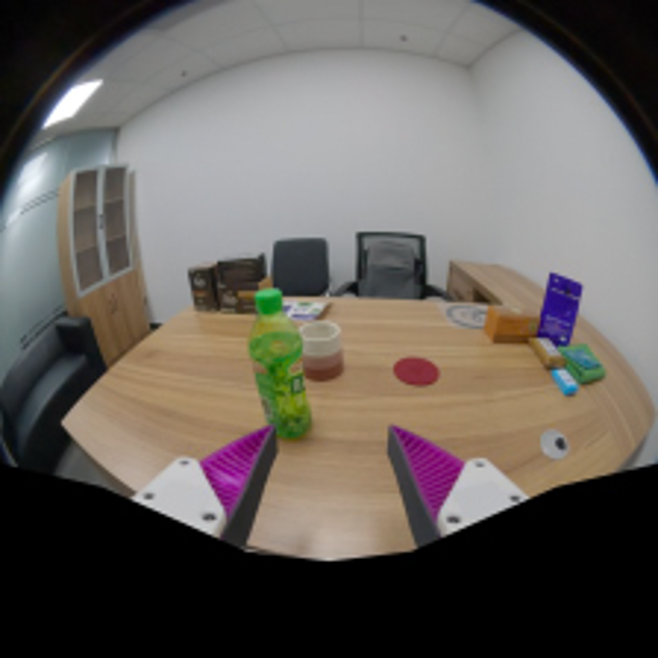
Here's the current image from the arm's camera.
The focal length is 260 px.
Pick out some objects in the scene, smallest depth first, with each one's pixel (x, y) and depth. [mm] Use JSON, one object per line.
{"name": "green plastic bottle", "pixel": [274, 342], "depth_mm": 272}
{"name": "red round coaster", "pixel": [412, 371], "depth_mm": 450}
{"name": "white and brown cup", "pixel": [318, 339], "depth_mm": 483}
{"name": "orange box", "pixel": [503, 324], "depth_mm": 504}
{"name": "dark brown box", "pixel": [233, 268], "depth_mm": 666}
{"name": "dark brown box", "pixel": [204, 277], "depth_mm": 699}
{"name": "black office chair", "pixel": [392, 265], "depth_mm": 1326}
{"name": "black office chair", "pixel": [301, 265], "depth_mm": 1602}

